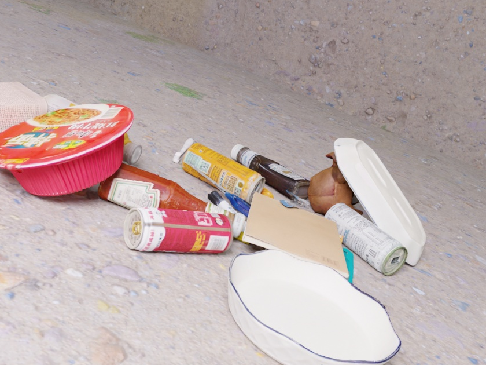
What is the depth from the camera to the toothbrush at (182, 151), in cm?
108.2
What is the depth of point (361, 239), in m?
0.863
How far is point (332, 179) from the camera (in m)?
0.999
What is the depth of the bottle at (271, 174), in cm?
110.1
